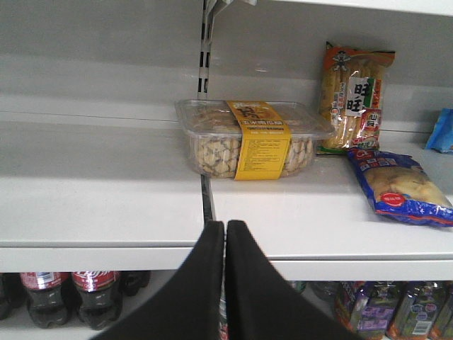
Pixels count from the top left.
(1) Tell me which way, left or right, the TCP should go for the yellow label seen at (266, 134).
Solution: right
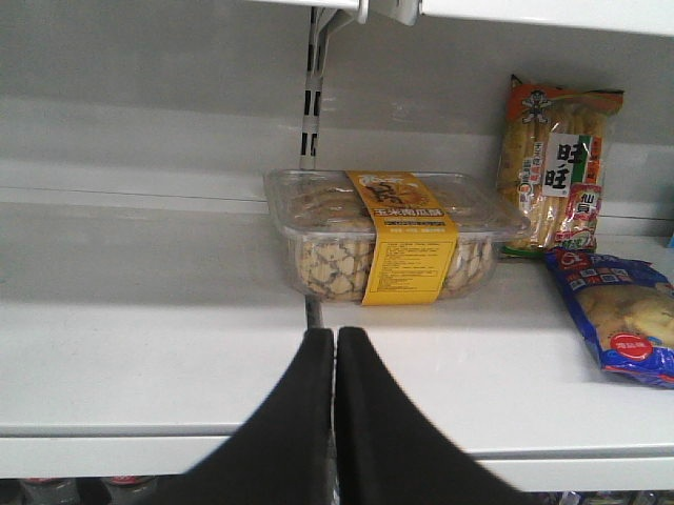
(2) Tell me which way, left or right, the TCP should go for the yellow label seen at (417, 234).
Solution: right
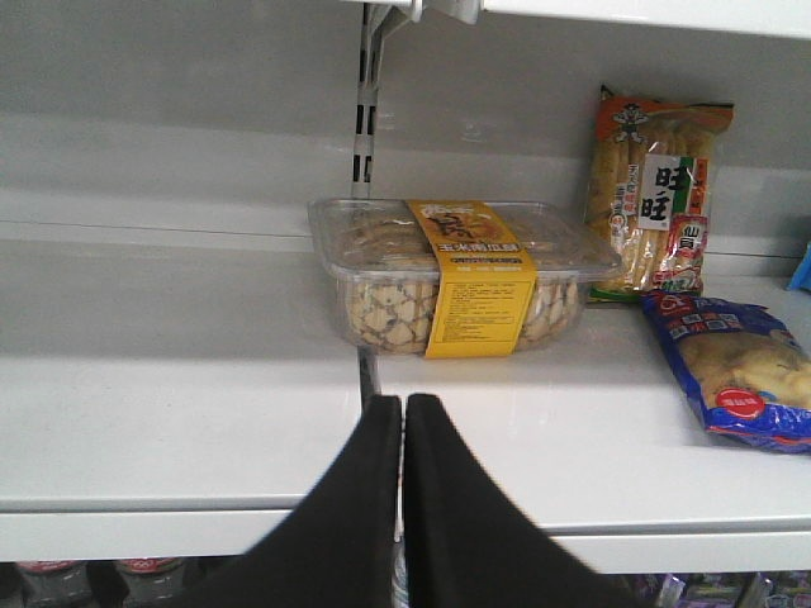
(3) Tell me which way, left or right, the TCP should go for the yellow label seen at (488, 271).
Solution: right
